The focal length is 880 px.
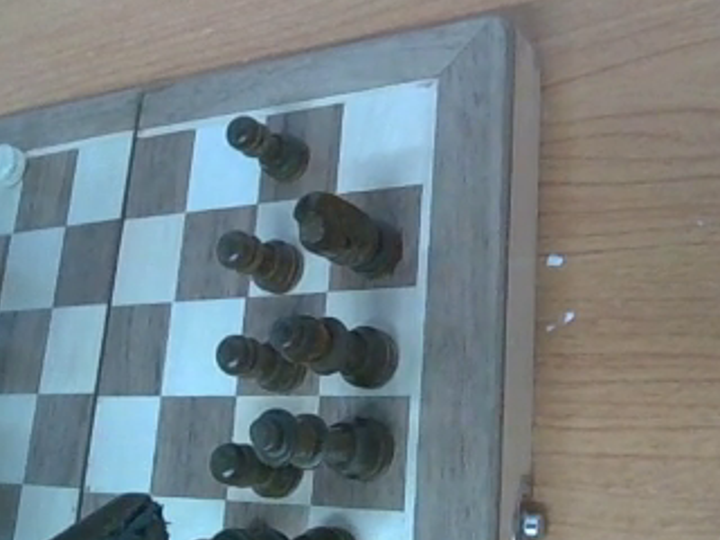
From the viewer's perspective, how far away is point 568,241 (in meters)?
0.26

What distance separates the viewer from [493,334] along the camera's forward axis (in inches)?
9.22

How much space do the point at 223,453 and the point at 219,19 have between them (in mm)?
192

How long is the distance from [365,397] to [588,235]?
0.08 meters

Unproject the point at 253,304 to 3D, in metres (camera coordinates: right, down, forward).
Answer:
(-0.032, 0.011, 0.278)

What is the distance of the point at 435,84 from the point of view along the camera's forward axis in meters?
0.26

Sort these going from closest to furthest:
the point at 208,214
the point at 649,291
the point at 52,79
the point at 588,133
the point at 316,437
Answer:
the point at 316,437 → the point at 649,291 → the point at 588,133 → the point at 208,214 → the point at 52,79

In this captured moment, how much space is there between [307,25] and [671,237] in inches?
6.42

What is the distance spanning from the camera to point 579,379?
0.799 feet

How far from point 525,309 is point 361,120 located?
0.08 metres

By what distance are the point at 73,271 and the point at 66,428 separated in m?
0.06

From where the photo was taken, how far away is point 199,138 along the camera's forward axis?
308 mm

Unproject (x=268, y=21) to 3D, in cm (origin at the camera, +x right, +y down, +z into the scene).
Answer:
(-3.5, -9.6, 34.2)

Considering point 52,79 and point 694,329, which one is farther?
point 52,79

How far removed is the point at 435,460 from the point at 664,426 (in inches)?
2.42

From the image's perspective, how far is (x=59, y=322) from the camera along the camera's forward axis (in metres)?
0.32

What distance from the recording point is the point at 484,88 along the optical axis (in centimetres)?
25.3

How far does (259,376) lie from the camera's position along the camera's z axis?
0.832 ft

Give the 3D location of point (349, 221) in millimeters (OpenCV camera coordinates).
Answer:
(-2, -13, 236)

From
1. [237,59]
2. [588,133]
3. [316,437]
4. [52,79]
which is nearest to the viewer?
[316,437]

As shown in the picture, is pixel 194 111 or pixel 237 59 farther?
pixel 237 59

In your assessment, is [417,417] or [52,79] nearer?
[417,417]

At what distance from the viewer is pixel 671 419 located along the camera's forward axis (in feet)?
0.75
